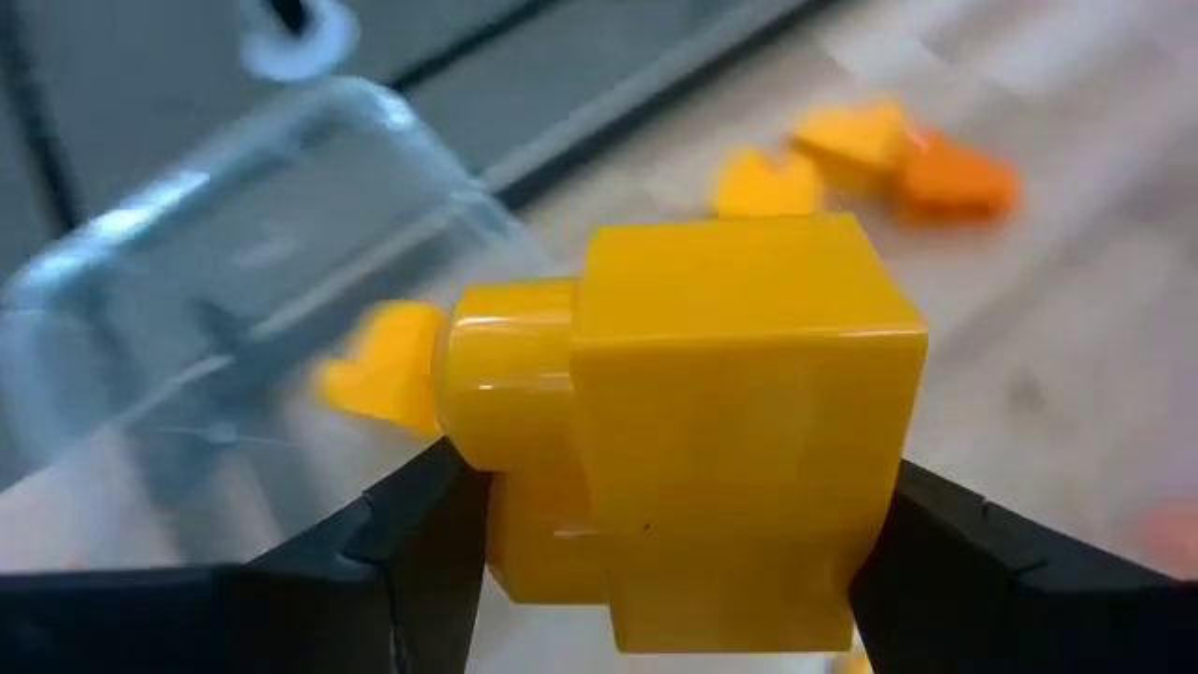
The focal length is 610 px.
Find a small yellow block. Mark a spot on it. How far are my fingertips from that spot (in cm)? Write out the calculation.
Where the fingertips would meet: pixel (660, 448), depth ≈ 11.0 cm
Small yellow block: pixel (377, 384), depth ≈ 30.7 cm
Ahead = object depth - fingertip depth = 30.7 - 11.0 = 19.7 cm
Right of the fingertips ≈ -12.5 cm
Down from the fingertips ≈ 0.2 cm
Total distance = sqrt(ahead^2 + right^2 + down^2) = sqrt(19.7^2 + (-12.5)^2 + 0.2^2) = 23.3 cm
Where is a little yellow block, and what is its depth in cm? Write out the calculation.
Position in the image: (850, 137)
Edges: (805, 155), (908, 144)
Apparent size = sqrt((908 - 805)^2 + (155 - 144)^2) = 104 px
Physical size ≈ 6.0 cm
Distance from the camera = focal length * physical size / apparent size = 610 * 6.0 / 104 = 35.2 cm
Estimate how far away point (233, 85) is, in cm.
166.7
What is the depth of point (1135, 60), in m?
0.40
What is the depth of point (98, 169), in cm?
161.4
